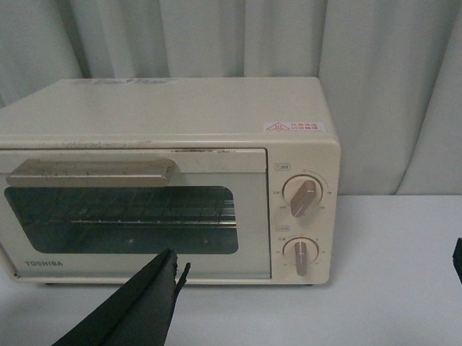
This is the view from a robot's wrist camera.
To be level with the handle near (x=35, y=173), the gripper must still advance seventeen centimetres.
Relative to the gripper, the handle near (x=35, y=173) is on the left.
